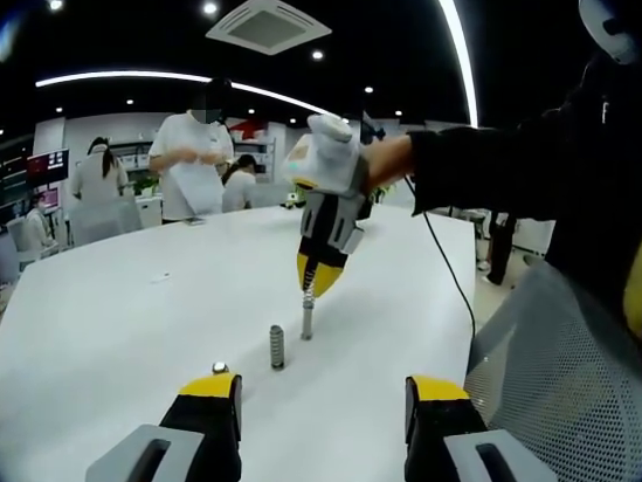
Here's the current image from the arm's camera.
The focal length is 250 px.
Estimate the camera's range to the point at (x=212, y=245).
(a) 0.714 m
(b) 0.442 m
(a) 0.714 m
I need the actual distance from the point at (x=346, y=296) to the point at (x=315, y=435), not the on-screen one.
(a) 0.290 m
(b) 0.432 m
(a) 0.290 m
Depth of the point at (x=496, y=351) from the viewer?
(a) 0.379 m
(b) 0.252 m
(b) 0.252 m
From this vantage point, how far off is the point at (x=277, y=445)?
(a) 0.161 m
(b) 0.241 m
(a) 0.161 m
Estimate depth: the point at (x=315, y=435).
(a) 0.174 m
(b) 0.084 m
(a) 0.174 m
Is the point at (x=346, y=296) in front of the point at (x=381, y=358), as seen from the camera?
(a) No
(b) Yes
(a) No
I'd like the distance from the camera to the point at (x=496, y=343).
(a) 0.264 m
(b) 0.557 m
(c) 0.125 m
(a) 0.264 m
